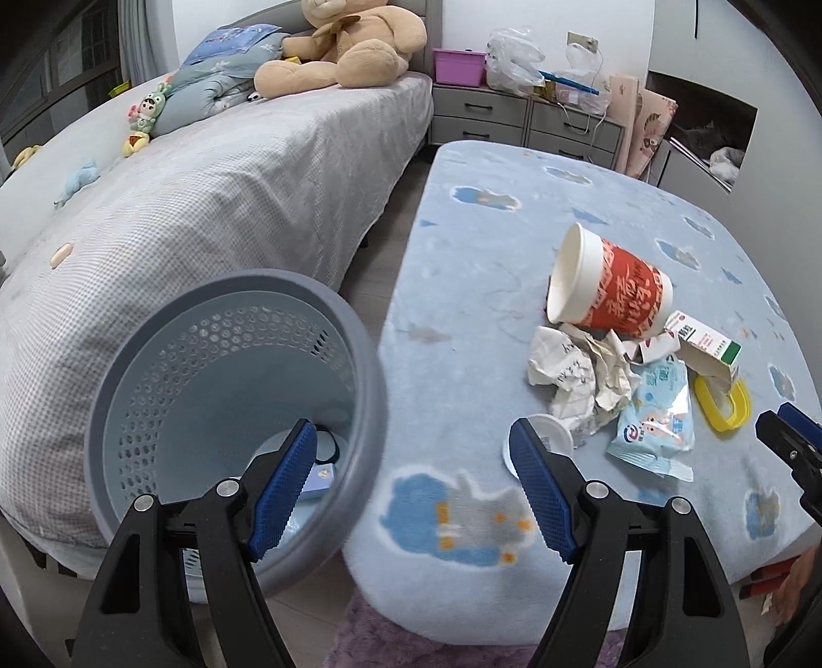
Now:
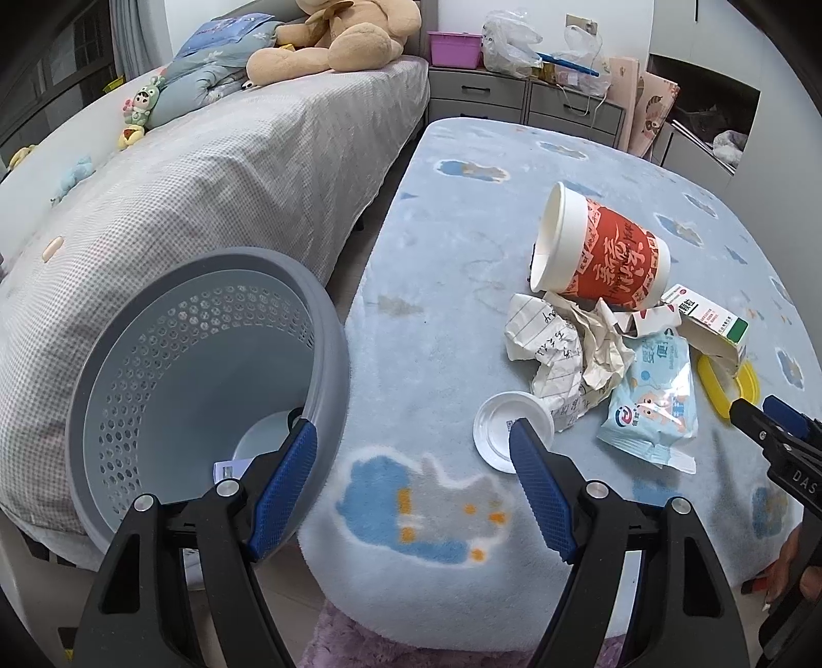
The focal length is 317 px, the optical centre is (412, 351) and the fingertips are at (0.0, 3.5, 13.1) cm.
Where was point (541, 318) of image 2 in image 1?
[561, 349]
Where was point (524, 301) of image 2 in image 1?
[547, 334]
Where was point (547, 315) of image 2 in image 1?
[567, 346]
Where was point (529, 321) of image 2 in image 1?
[551, 351]
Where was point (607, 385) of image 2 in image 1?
[616, 406]
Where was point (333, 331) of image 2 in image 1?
[371, 358]
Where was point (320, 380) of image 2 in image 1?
[363, 404]
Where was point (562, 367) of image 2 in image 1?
[580, 392]
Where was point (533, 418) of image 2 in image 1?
[554, 437]
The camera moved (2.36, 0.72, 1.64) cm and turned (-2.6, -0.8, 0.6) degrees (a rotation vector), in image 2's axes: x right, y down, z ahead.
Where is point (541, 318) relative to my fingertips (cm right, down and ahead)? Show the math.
In image 1: (561, 349)
Lens distortion: too large to triangulate
Depth ≈ 15.8 cm
Right of the camera ≈ 6.9 cm
Down from the camera ≈ -1.7 cm
Offset = (right, down, depth) − fingertips = (6.9, -1.7, 15.8) − (0.0, 3.5, 13.1) = (6.9, -5.2, 2.7) cm
Between the fingers? no
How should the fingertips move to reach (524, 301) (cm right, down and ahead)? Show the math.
In image 1: (547, 334)
Lens distortion: too large to triangulate
Depth ≈ 16.3 cm
Right of the camera ≈ 6.1 cm
Down from the camera ≈ -2.7 cm
Offset = (right, down, depth) − fingertips = (6.1, -2.7, 16.3) − (0.0, 3.5, 13.1) = (6.1, -6.2, 3.2) cm
Between the fingers? no
